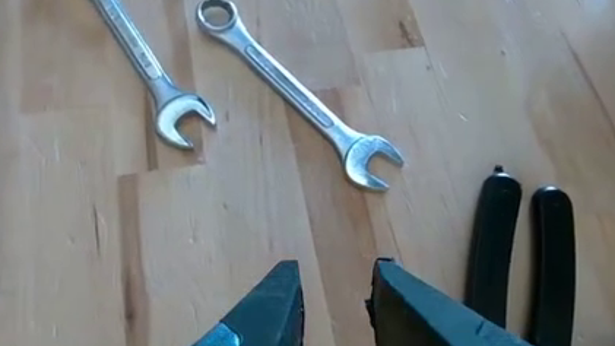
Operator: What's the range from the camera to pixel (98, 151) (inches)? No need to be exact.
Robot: 9 inches.
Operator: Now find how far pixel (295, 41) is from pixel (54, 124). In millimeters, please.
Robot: 133 millimeters.
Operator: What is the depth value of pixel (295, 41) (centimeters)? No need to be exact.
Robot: 27 centimeters.
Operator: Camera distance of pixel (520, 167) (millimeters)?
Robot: 250 millimeters.
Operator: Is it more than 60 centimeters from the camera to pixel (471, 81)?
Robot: No.
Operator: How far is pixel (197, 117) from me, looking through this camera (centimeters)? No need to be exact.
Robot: 24 centimeters.
